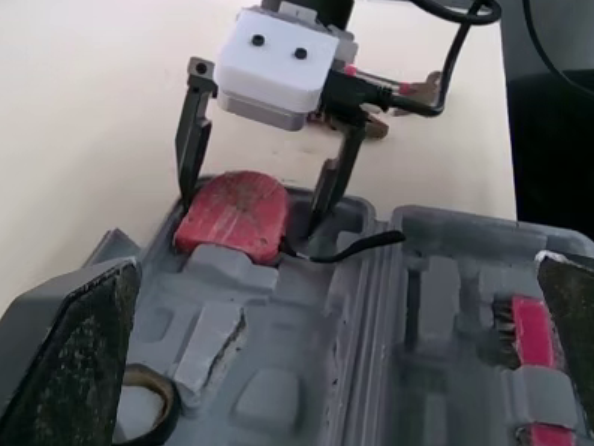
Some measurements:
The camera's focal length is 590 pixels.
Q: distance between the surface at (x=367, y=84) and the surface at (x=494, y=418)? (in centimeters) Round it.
16

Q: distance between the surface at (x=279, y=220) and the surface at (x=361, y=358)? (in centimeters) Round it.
10

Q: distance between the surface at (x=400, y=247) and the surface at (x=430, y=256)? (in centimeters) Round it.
2

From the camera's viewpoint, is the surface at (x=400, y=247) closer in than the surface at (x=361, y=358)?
No.

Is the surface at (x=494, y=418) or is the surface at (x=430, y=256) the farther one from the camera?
surface at (x=430, y=256)

